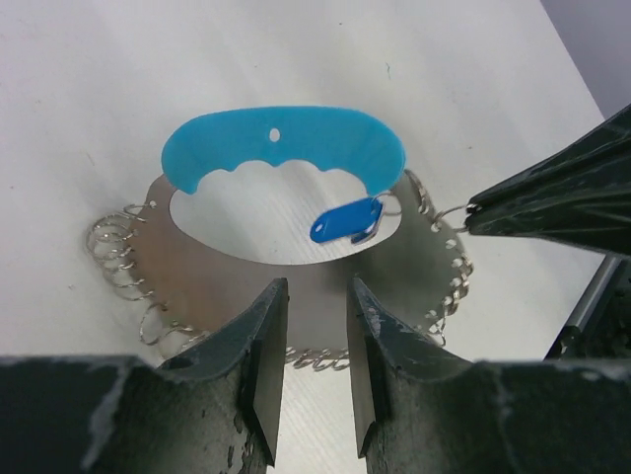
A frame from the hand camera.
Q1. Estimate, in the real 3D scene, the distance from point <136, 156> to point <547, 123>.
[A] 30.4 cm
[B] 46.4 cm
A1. B

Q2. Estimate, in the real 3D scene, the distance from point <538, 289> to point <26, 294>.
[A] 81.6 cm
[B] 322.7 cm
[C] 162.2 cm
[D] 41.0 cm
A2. D

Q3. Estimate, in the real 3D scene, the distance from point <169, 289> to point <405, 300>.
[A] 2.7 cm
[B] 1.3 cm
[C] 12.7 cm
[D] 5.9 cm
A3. C

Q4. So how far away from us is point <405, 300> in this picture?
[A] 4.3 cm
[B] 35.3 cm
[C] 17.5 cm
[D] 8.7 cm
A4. C

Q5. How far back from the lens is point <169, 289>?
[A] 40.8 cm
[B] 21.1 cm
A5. B

